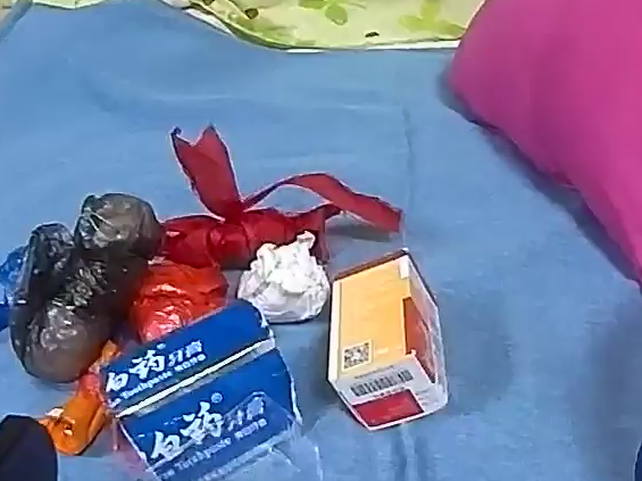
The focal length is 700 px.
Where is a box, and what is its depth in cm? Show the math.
Location: (383, 309)
Edge pixels: (372, 261), (393, 424)
Apparent size = sqrt((393 - 372)**2 + (424 - 261)**2) = 164 px
True size ~ 9.0 cm
Distance from the camera = focal length * true size / apparent size = 700 * 9.0 / 164 = 38.4 cm
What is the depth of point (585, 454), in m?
0.33
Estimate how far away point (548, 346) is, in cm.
40.1
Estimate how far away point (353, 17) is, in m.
0.93
